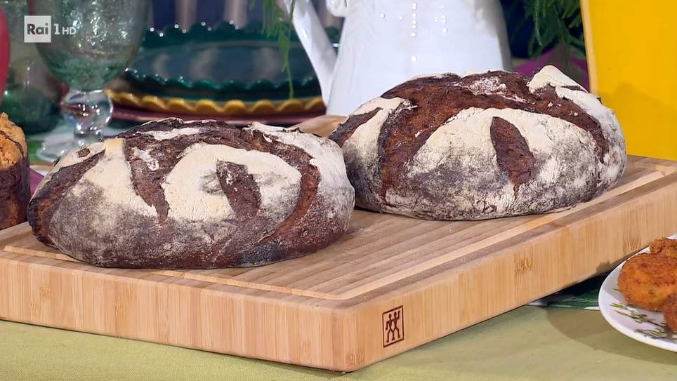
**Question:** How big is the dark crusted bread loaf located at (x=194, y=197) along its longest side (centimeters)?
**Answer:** ~24.4 centimeters

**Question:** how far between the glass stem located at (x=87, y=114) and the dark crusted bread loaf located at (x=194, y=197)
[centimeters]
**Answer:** ~44.7 centimeters

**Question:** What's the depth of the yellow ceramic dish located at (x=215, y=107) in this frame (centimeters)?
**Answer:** ~163.2 centimeters

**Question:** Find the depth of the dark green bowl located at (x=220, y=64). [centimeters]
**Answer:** ~180.4 centimeters

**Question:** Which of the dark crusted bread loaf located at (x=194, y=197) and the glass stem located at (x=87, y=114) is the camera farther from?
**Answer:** the glass stem

